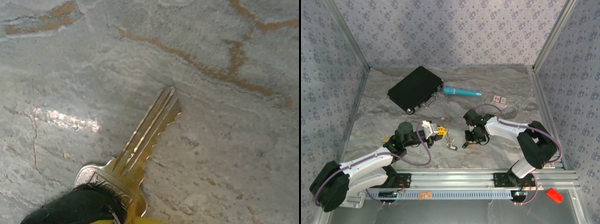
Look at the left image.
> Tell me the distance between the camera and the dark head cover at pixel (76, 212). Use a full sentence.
The z-distance from the camera to the dark head cover at pixel (76, 212) is 9.4 cm.
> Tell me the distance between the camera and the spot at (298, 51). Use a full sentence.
The z-distance from the camera to the spot at (298, 51) is 7.2 cm.
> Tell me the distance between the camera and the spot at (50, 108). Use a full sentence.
The z-distance from the camera to the spot at (50, 108) is 8.7 cm.
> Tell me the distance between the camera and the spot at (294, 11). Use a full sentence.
The z-distance from the camera to the spot at (294, 11) is 6.9 cm.
